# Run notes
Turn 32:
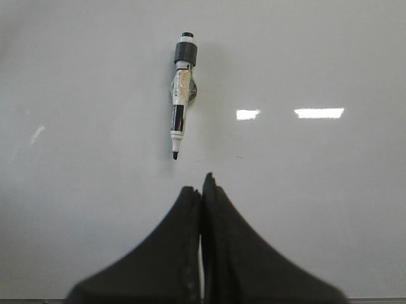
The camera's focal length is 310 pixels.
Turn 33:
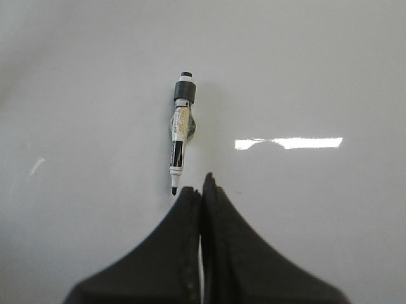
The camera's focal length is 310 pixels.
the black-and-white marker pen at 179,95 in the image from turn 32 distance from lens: 33 cm
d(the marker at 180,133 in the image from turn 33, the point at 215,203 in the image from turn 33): 24 cm
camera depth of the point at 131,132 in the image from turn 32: 36 cm
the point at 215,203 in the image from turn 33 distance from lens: 11 cm
